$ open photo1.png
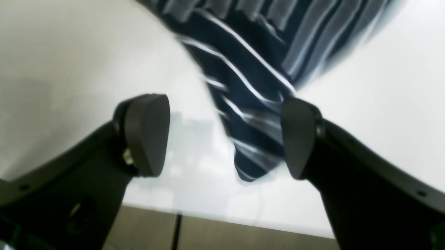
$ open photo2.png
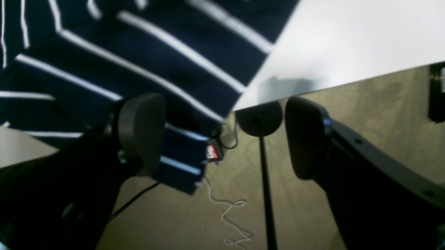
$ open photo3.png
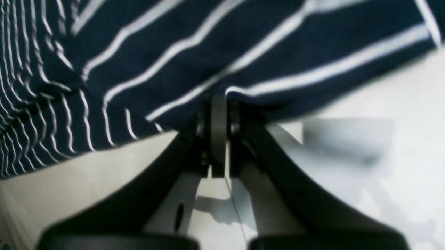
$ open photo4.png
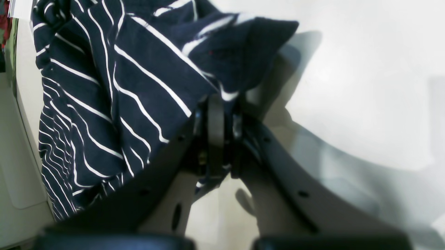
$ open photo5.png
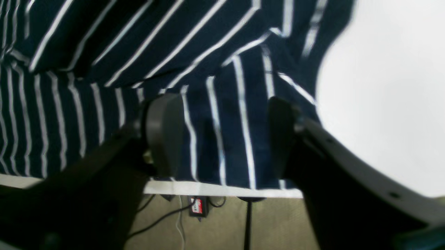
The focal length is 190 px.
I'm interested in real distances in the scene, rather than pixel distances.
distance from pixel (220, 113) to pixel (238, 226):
939 mm
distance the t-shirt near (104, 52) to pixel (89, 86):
42 mm
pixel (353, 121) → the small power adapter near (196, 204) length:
844 mm
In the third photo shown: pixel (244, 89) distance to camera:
108 mm
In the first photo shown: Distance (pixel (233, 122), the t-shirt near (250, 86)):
45 mm
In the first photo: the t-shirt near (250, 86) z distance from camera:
214 mm
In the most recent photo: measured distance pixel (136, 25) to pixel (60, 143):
168 mm
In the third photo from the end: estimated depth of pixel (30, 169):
257 mm
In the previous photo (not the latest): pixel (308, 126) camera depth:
97 mm
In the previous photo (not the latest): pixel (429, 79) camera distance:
69 mm
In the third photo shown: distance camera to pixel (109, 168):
195 mm
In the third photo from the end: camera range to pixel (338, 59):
92 mm
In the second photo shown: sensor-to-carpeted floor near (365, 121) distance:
800 mm
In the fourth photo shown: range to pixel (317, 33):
88 mm
